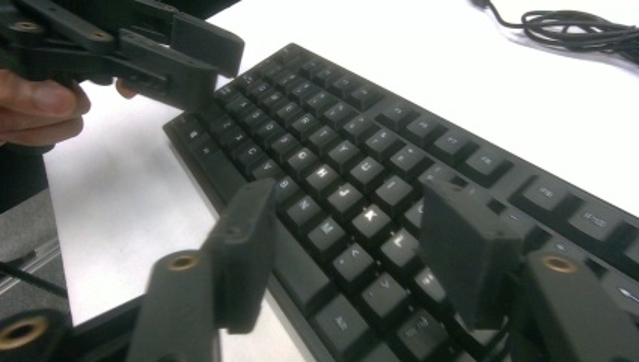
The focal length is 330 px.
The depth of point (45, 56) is six inches.
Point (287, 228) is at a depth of seven inches.
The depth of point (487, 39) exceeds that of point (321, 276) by four inches.
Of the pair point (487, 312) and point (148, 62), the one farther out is point (148, 62).
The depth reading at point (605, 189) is six inches.
